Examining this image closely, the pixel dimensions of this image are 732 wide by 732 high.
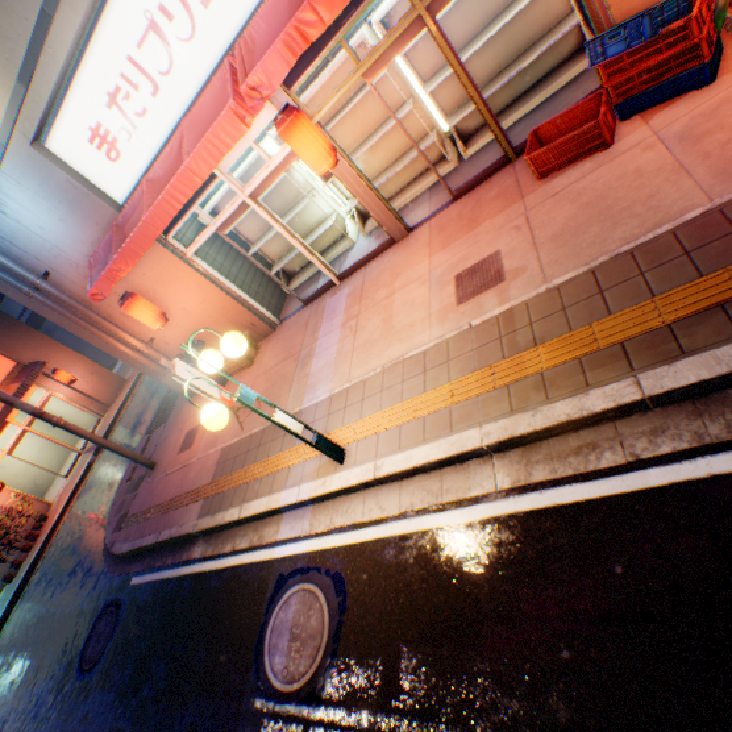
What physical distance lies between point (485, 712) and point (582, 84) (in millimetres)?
7936

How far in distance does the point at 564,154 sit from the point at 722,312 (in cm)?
318

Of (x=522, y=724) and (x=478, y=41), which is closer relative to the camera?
(x=522, y=724)

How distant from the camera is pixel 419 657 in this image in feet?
11.8

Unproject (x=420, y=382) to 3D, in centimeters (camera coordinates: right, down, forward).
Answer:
(66, 21, 525)

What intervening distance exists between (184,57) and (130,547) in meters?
8.96

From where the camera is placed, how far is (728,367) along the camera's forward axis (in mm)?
3098

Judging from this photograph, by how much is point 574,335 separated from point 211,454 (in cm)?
698

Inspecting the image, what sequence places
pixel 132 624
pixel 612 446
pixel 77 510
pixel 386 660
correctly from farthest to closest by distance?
pixel 77 510, pixel 132 624, pixel 386 660, pixel 612 446

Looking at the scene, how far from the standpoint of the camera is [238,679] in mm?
4802

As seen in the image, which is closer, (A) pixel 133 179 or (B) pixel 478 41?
(B) pixel 478 41

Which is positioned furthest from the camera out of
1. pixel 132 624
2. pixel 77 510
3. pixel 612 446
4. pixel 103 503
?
pixel 77 510

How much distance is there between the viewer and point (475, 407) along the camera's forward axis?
14.5 ft

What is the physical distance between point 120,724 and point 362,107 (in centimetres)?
1071

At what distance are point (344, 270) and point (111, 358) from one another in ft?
83.7

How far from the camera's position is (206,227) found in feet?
30.6

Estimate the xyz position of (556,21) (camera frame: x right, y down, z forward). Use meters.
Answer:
(2.91, -5.30, 6.75)

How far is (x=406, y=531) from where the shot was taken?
4410mm

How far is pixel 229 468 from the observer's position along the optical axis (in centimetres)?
749

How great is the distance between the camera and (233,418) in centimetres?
864

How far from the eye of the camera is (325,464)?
18.5ft

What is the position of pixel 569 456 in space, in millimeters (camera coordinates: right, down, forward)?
(1740, 780, 3701)

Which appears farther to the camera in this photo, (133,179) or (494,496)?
(133,179)
